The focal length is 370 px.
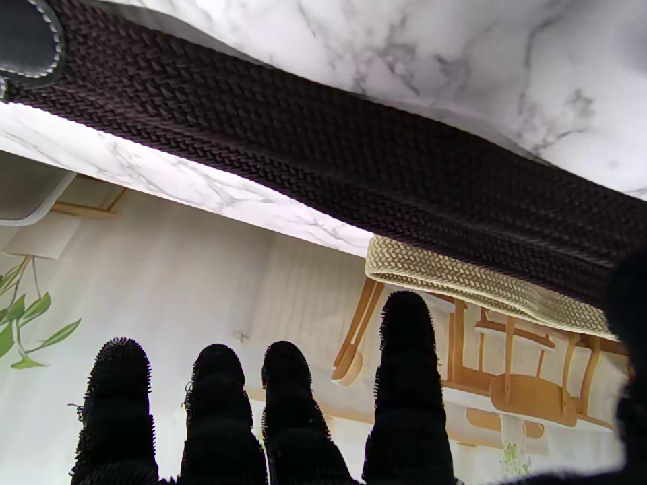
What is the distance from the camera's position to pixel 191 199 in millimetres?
354

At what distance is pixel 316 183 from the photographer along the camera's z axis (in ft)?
0.573

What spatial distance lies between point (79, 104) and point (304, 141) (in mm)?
103

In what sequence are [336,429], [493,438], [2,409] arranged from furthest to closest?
[493,438] > [336,429] > [2,409]

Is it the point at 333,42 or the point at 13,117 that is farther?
the point at 13,117

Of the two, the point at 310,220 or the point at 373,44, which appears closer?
the point at 373,44

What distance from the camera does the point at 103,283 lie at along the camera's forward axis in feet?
1.310

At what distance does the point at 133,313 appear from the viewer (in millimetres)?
393

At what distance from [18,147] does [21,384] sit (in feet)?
0.754

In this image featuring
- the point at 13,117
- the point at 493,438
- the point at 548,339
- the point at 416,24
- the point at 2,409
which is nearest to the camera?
the point at 416,24

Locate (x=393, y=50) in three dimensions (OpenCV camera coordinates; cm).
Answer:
(2.2, -6.2, 12.0)

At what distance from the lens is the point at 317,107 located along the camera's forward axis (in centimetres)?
14.4

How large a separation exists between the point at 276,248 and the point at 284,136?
0.323 m

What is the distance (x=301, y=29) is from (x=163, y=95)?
0.055 meters

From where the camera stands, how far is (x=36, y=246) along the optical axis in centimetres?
41.2

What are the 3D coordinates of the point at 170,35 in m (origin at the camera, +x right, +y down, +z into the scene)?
(-0.053, -0.072, 0.126)

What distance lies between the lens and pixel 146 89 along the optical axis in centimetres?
13.2

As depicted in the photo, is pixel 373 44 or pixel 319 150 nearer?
pixel 373 44

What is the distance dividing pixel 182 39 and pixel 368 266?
21.3cm

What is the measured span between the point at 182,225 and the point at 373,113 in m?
0.360

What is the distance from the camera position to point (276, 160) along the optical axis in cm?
16.0

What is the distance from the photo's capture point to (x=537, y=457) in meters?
0.529

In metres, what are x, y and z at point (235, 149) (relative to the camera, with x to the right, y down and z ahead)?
(-0.039, -0.041, 0.161)
